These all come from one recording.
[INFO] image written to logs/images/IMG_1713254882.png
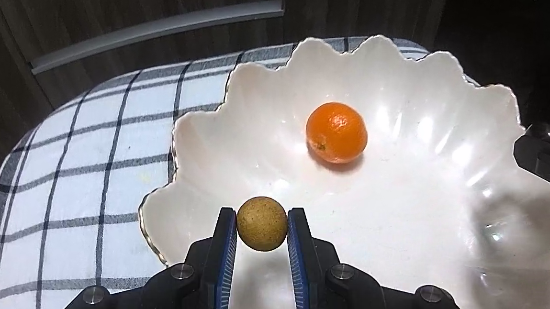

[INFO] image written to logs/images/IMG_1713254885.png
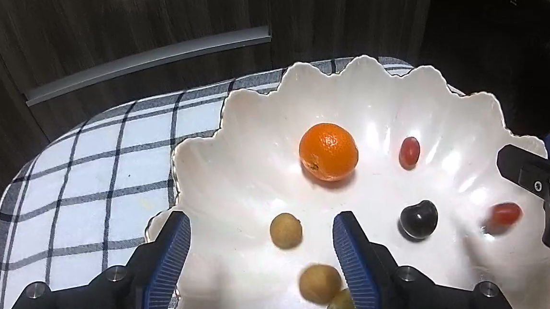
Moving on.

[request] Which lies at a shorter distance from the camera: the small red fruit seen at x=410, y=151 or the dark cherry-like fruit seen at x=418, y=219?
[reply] the dark cherry-like fruit
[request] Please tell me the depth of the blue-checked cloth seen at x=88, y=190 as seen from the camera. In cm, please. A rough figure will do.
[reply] 25 centimetres
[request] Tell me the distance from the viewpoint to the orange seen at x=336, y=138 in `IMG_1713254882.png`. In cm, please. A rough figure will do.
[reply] 20 centimetres
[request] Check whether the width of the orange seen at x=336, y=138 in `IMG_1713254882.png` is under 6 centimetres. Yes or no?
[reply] yes
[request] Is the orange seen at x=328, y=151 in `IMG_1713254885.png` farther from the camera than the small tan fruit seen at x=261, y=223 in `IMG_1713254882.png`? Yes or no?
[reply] yes
